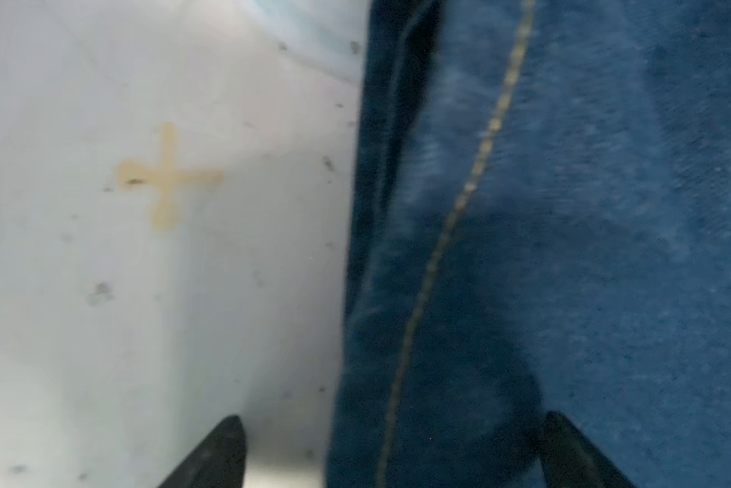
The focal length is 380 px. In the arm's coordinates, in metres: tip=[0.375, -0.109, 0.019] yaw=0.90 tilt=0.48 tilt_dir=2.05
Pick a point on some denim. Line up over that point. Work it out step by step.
Denim: at (649, 209)
Spot straight below the gripper: (378, 404)
Gap right in the image ≈ 0.063 m
Gap up in the image ≈ 0.050 m
Image right, in the arm's axes = (cos(yaw), sin(yaw)) = (cos(0.90), sin(0.90)) = (0.622, 0.783)
Image up, in the arm's axes = (-sin(yaw), cos(yaw)) = (-0.783, 0.622)
Move = gap right * image right + gap up * image up = 0.063 * (0.622, 0.783) + 0.050 * (-0.783, 0.622) = (0.000, 0.080) m
Goal = tip + move = (0.375, -0.109) + (0.000, 0.080) = (0.375, -0.029) m
Distance to move = sqrt(0.000^2 + 0.080^2) = 0.080 m
Lined up already (within 0.02 m)? 0.080 >= 0.02, so no
